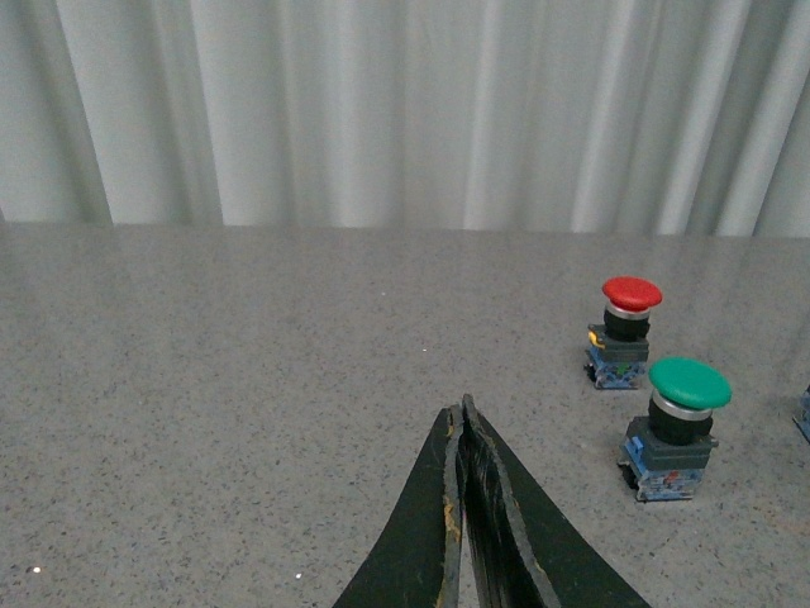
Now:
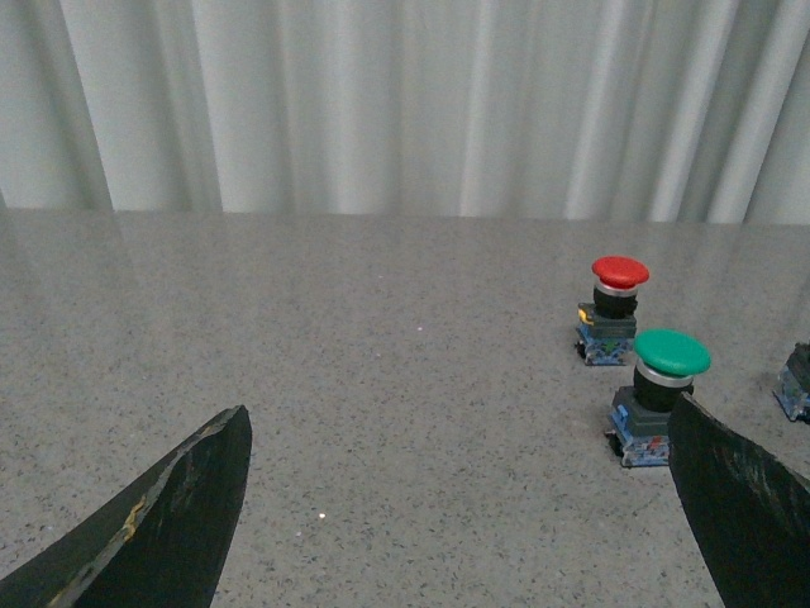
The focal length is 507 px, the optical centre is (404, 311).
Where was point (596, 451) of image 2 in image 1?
[609, 483]
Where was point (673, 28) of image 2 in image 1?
[681, 39]
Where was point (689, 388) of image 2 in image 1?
[707, 421]
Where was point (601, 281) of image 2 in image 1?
[613, 303]
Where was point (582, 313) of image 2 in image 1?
[592, 335]
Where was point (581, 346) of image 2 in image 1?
[591, 369]
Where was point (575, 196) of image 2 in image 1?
[581, 209]
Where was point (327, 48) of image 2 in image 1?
[329, 61]
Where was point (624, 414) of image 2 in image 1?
[639, 446]
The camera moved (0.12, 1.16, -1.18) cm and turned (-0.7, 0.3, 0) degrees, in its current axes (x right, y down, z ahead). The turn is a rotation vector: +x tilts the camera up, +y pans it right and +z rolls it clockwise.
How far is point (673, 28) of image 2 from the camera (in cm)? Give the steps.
Same point in image 1: (681, 39)
Lens distortion: small
With the camera's turn undone = (681, 39) rotated by (0.7, -0.3, 0) degrees = (679, 32)
Shift in x = 679 - 673 = 6 px, too small to triangulate
Depth by eye ~ 58.2 cm
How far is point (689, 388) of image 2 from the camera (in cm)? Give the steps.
Same point in image 1: (707, 421)
Lens distortion: small
With the camera's turn undone = (707, 421) rotated by (0.7, -0.3, 0) degrees = (703, 414)
Shift in y = 414 - 388 = 26 px
Pixels from centre = 414 - 311 = 103 px
Depth = (focal length * move down - pixels from centre * move ahead) / shift = (507 * 1.16 - 103 * (-1.18)) / 26 = (588.12 - (-121.54)) / 26 = 709.66 / 26 = 27.3 cm
